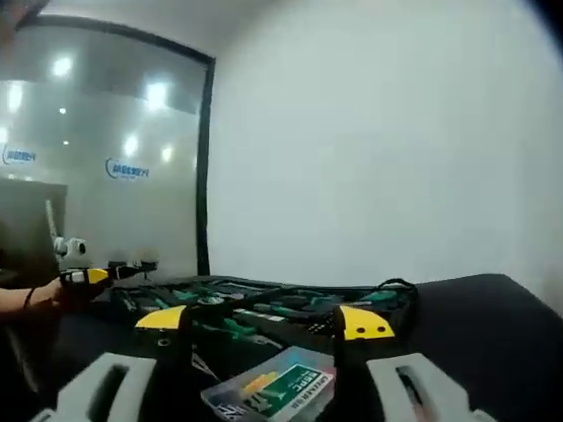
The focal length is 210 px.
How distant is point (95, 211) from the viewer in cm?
70.3

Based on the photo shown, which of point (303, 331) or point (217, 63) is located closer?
point (303, 331)

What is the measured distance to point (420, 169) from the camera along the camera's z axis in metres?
0.48

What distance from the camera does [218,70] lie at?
49.50 inches

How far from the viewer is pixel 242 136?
99.3cm

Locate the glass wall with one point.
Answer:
(126, 168)

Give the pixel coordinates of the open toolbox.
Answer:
(279, 302)

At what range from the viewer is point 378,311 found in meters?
0.25

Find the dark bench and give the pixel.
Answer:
[491,319]

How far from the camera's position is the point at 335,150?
2.190ft

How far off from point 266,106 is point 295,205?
0.50 meters

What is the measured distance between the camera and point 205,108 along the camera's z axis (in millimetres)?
1223

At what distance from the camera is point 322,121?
706mm

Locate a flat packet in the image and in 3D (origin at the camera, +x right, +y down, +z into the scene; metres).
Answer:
(272, 395), at (-0.004, 0.126, 0.106)

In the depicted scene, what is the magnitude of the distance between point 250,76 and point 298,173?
0.70 m

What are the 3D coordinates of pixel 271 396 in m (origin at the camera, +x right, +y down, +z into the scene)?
(-0.004, 0.126, 0.105)

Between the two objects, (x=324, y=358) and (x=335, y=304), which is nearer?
(x=324, y=358)

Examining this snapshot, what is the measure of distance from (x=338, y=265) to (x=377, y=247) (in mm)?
139

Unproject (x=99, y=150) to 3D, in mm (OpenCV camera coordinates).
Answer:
(-865, -296, 725)

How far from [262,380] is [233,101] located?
4.070 feet

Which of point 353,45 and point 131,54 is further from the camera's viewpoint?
point 131,54
